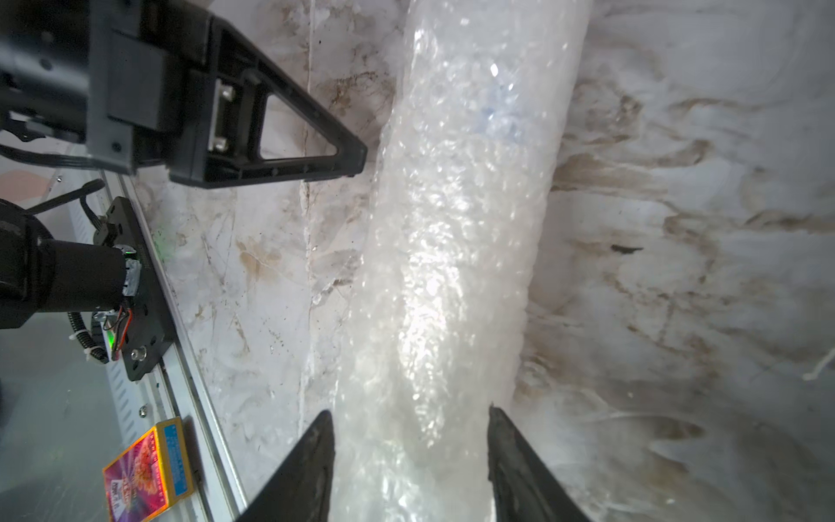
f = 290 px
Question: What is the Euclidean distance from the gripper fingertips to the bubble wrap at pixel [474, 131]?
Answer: I estimate 10.5cm.

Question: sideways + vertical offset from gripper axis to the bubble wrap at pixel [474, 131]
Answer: Move 2.5cm to the right and 7.8cm up.

